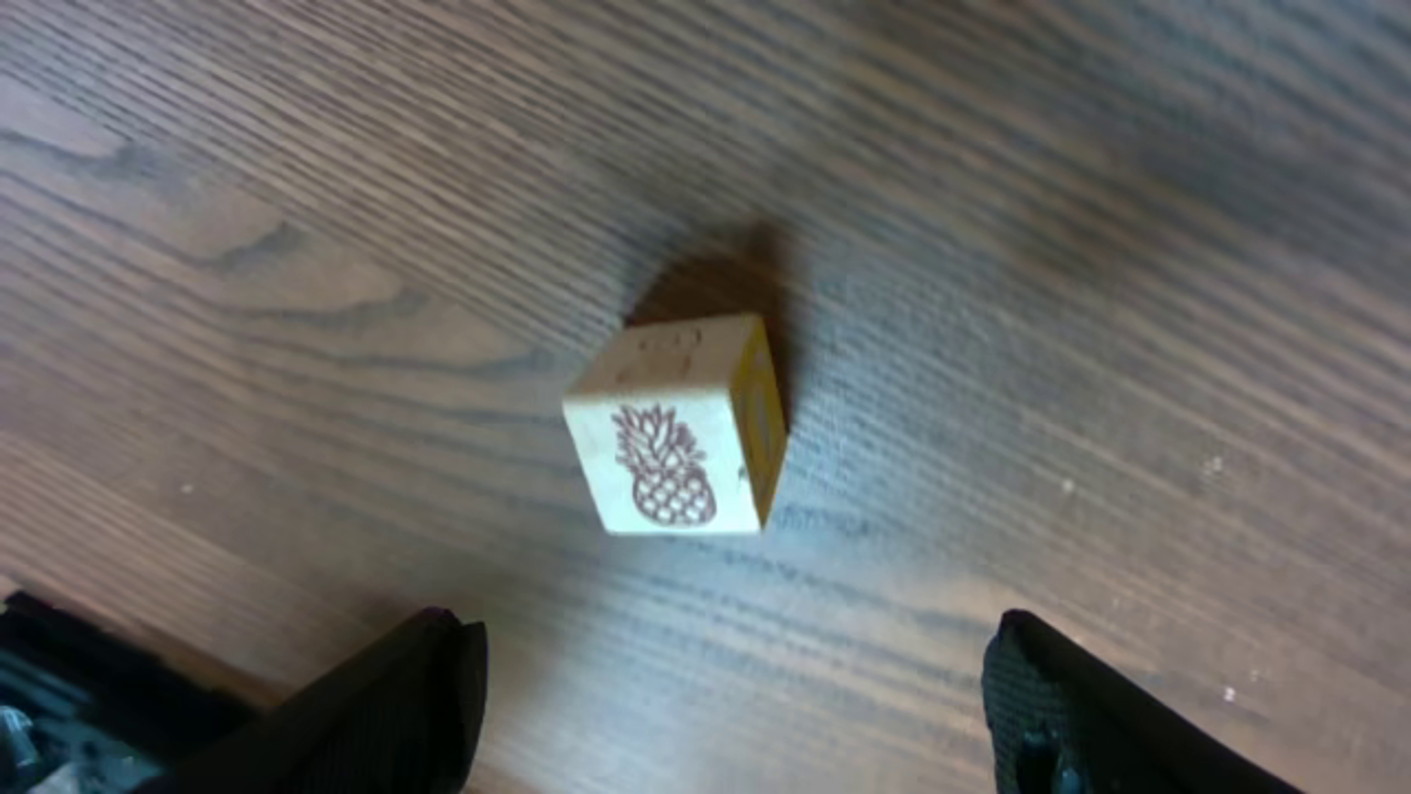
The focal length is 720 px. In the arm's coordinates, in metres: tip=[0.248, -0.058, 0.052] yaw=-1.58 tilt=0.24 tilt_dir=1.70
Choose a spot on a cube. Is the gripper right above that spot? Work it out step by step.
Cube: pixel (673, 411)
Spot straight below the gripper: (747, 513)
Gap right in the picture ≈ -0.013 m
Gap up in the picture ≈ 0.019 m
Picture right, in the arm's axes = (cos(yaw), sin(yaw)) = (cos(-1.58), sin(-1.58)) = (-0.009, -1.000)
Picture up, in the arm's axes = (-sin(yaw), cos(yaw)) = (1.000, -0.009)
Move = gap right * picture right + gap up * picture up = -0.013 * (-0.009, -1.000) + 0.019 * (1.000, -0.009) = (0.019, 0.013) m
Target = tip + move = (0.248, -0.058) + (0.019, 0.013) = (0.267, -0.045) m
Distance to move = sqrt(0.019^2 + 0.013^2) = 0.023 m
Lined up (within 0.02 m)? 0.023 >= 0.02, so no
